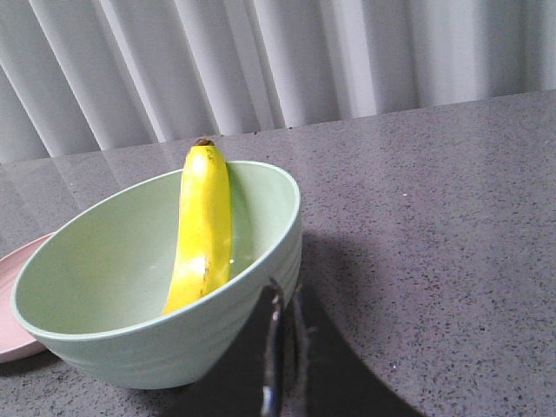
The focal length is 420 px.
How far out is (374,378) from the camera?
0.071 m

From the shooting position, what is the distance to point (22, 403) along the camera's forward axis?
31.8 cm

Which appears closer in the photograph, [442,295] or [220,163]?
[442,295]

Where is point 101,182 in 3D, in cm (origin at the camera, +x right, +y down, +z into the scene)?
(-30.2, -2.8, 71.6)

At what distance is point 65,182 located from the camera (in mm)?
764

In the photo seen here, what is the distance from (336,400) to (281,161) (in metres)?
0.547

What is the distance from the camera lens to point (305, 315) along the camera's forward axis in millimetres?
93

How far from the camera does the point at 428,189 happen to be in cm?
43.6

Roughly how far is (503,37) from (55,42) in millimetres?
725

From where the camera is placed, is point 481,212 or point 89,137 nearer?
point 481,212

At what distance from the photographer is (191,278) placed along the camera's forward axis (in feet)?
1.059

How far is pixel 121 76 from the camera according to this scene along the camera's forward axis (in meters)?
0.774

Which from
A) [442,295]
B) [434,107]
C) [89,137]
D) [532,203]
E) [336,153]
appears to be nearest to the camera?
[442,295]

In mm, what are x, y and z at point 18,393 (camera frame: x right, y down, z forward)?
(-202, 149, 329)

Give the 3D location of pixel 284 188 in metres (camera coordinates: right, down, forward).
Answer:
(0.002, -0.008, 0.318)

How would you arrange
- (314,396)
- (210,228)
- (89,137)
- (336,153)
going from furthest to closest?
(89,137) → (336,153) → (210,228) → (314,396)

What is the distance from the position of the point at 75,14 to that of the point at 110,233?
0.537m

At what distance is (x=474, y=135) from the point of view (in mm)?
519

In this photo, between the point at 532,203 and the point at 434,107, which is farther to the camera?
the point at 434,107

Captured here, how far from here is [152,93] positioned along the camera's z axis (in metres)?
0.766

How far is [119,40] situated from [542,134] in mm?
651

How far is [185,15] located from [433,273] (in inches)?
21.79

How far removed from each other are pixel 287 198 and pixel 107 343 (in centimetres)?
15.3
